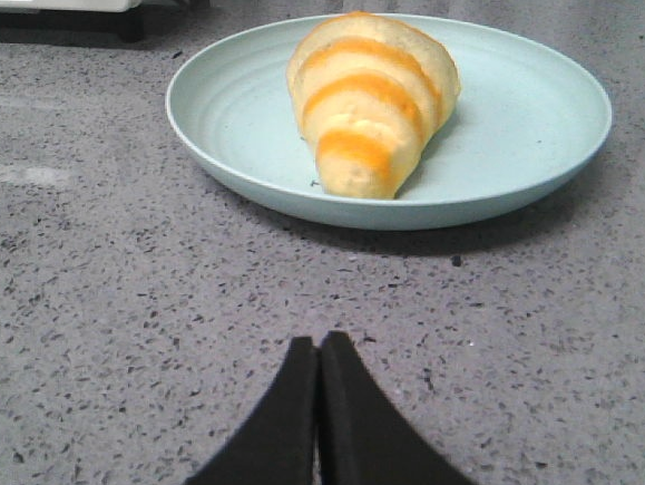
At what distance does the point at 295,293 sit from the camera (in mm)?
190

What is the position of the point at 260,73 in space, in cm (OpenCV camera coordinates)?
(-3.6, -9.8, 31.4)

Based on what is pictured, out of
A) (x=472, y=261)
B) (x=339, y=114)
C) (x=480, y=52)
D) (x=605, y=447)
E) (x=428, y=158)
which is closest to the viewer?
(x=605, y=447)

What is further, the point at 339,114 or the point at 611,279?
the point at 339,114

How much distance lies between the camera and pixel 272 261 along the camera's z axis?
7.97 inches

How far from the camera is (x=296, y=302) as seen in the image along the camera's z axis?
18.7 cm

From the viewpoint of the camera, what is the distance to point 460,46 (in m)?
0.322

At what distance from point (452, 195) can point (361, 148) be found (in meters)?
0.047

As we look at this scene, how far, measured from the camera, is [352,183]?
208 millimetres

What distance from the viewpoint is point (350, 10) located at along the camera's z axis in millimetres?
435

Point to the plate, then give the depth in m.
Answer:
(523, 138), 0.263 m

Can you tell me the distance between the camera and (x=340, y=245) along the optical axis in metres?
0.210

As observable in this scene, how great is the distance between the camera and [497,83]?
30.3 cm

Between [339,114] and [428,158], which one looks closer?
[339,114]

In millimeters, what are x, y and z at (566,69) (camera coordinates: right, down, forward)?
(124, -88, 275)

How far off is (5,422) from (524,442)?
0.463ft

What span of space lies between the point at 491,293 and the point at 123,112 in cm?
21.7
